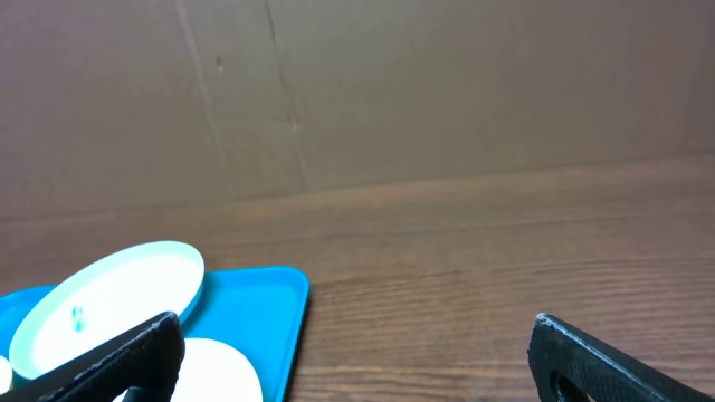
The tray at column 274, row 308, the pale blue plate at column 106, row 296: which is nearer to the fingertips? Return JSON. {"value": "tray"}
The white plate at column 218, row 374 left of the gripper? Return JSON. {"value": true}
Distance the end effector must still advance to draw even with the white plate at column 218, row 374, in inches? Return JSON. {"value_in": 5.7}
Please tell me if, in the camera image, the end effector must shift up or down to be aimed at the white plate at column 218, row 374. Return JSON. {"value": "down"}
